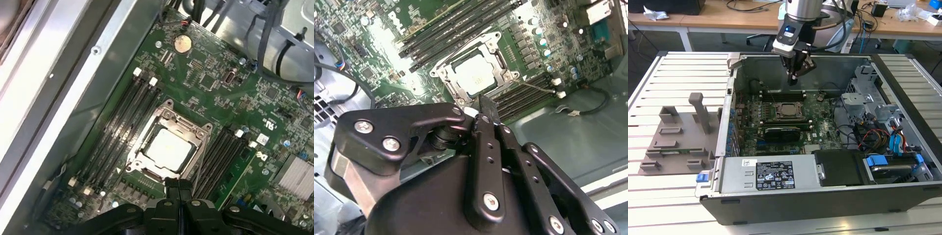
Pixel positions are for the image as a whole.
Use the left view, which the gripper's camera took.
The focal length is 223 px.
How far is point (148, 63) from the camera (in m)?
0.264
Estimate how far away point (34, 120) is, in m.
0.115
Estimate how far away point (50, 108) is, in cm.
11.5
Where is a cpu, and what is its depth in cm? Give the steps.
Location: (167, 148)
Edges: (153, 140), (183, 161)
Size in the image = sqrt((183 - 153)^2 + (161 - 140)^2) = 37 px
Physical size ≈ 4.5 cm
Depth = focal length * physical size / size in the image = 223 * 4.5 / 37 = 27.1 cm
